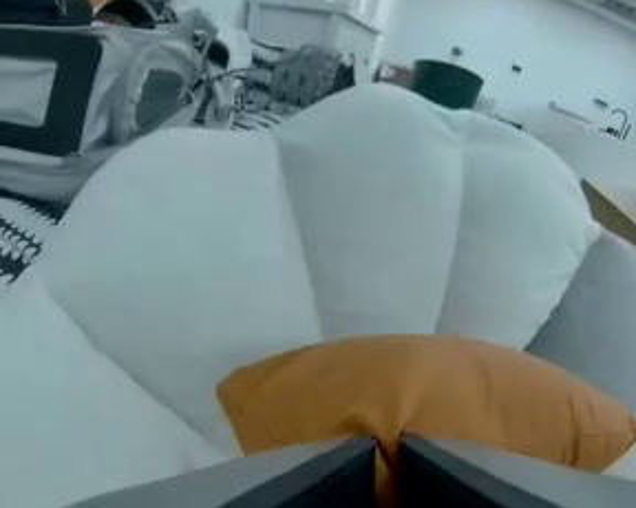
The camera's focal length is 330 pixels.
estimated depth of pixel x=272, y=299:
317 mm
pixel x=361, y=310 camera distance:
360 mm
measured depth of pixel x=347, y=111:
355 mm
